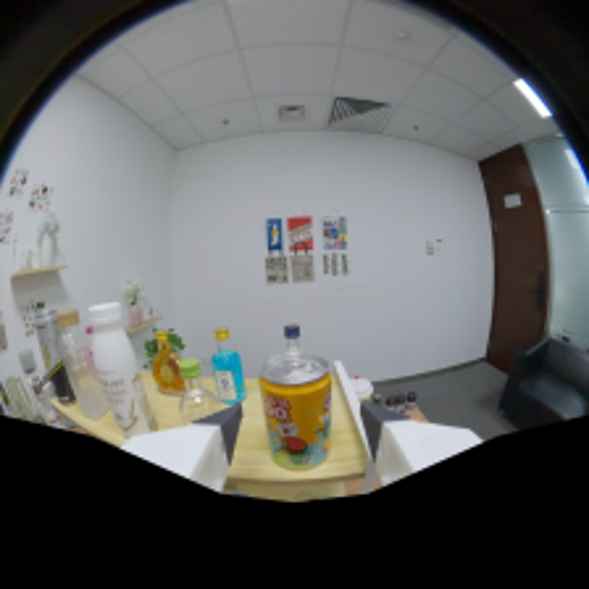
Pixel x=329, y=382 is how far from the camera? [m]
around 0.16 m

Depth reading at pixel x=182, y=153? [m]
around 1.81 m

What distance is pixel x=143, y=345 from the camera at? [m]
around 1.43 m

